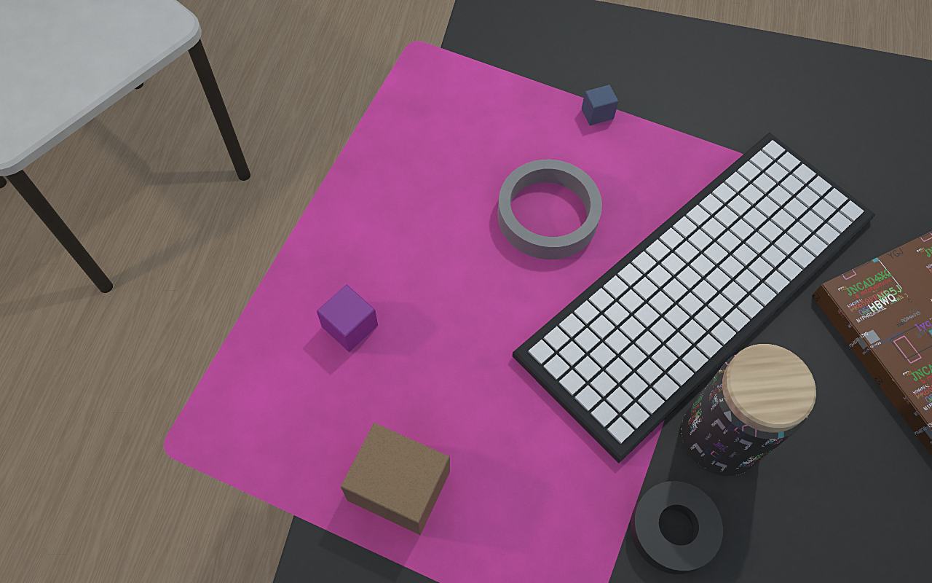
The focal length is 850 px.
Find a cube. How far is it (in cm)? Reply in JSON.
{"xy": [347, 318], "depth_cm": 73.3}
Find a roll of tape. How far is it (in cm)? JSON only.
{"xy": [697, 517], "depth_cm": 67.9}
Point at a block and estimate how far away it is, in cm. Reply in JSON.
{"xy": [599, 105], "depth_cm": 84.8}
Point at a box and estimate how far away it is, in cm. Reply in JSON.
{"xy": [396, 478], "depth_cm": 65.8}
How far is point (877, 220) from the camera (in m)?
0.828
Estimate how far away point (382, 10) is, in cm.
213.3
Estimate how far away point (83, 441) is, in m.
1.631
